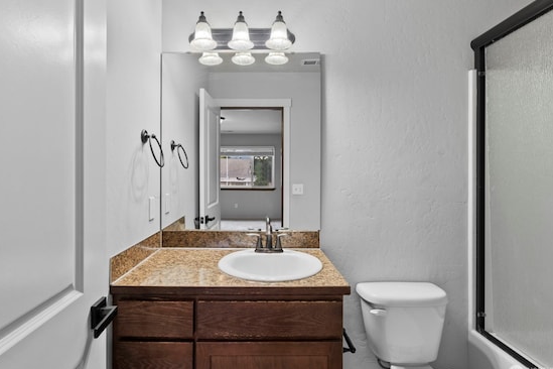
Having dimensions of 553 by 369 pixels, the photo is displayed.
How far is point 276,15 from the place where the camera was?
1985 mm

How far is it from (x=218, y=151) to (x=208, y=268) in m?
0.68

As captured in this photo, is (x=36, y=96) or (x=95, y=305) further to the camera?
(x=95, y=305)

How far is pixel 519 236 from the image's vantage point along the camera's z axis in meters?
1.73

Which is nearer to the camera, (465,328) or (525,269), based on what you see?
(525,269)

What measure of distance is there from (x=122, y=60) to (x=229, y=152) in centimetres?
77

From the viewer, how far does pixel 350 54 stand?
6.52ft

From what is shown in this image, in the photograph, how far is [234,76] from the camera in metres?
1.99

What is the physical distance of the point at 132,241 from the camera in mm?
1546

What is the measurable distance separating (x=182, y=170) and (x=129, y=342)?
897mm

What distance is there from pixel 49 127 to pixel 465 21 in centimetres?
210

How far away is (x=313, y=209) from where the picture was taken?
6.65 feet

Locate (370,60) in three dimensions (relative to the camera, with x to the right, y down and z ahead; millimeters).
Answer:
(493, -654, 1986)

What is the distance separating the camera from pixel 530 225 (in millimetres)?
1654

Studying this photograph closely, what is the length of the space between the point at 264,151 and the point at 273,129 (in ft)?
0.43

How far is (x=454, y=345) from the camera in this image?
2026 millimetres

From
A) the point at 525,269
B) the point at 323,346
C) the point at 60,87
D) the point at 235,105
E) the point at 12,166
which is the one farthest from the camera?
the point at 235,105

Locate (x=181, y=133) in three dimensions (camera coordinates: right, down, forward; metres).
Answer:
(-0.50, -0.27, 1.97)

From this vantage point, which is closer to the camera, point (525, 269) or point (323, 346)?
point (323, 346)

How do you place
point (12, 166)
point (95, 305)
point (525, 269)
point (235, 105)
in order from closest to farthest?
point (12, 166)
point (95, 305)
point (525, 269)
point (235, 105)

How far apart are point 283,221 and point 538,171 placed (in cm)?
116

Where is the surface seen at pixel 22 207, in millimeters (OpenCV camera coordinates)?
(-375, 33, 538)

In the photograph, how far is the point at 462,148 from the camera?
2.01 metres
